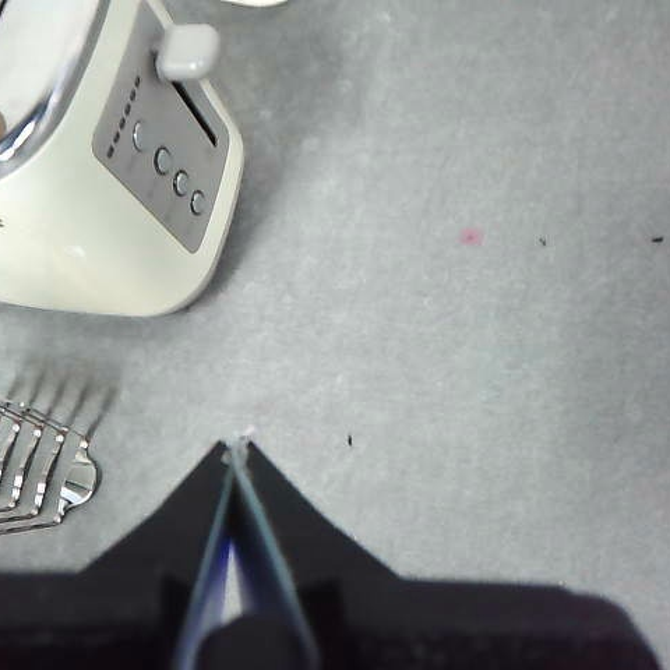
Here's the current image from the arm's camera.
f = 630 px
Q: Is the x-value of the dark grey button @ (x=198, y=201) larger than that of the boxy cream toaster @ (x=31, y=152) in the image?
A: Yes.
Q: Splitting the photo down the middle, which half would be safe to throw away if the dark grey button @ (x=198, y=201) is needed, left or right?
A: Right.
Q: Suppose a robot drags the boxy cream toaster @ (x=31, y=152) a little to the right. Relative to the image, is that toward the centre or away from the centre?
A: Toward the centre.
